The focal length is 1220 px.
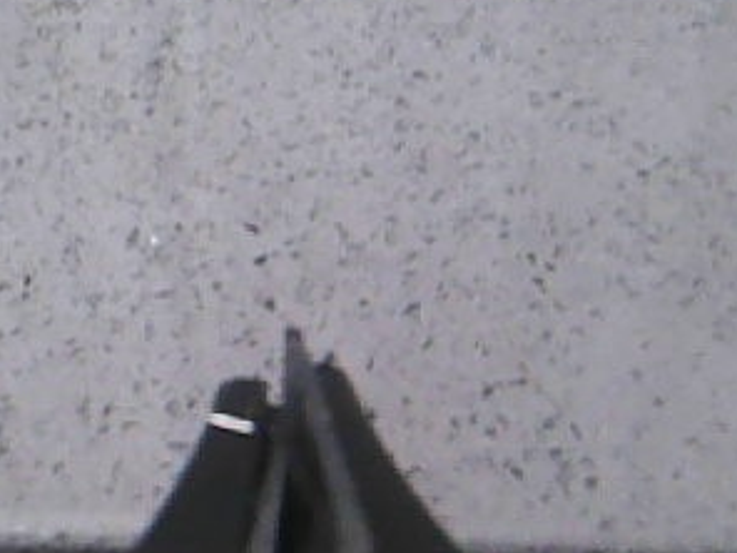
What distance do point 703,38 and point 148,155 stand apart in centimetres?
12.4

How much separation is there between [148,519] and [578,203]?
0.099 m

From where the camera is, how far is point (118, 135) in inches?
9.40

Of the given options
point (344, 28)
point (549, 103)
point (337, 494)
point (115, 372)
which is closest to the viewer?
point (337, 494)

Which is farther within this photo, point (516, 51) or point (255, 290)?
point (516, 51)

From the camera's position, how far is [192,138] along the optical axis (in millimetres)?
239

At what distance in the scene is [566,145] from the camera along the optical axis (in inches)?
9.43

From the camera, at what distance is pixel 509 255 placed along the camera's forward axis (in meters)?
0.216

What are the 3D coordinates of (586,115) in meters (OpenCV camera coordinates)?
(0.043, -0.032, 0.248)

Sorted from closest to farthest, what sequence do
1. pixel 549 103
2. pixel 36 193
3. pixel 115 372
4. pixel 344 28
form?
pixel 115 372 → pixel 36 193 → pixel 549 103 → pixel 344 28

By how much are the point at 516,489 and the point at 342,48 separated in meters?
0.118

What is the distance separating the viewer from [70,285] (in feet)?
0.678

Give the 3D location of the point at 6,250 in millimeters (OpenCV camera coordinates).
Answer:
(-64, -4, 212)

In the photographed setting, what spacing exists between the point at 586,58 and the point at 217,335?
0.111 metres

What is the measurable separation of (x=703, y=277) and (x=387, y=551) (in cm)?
14.1

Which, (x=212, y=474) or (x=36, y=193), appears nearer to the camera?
(x=212, y=474)

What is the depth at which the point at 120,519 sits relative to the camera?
17.3cm

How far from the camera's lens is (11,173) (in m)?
0.228

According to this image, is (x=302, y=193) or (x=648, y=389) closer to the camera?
(x=648, y=389)

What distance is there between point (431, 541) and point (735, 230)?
0.151 m

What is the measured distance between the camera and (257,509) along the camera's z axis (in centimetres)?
9.0

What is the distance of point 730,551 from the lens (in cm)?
17.4

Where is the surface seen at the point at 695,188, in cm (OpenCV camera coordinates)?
(6.0, -1.7, 23.1)
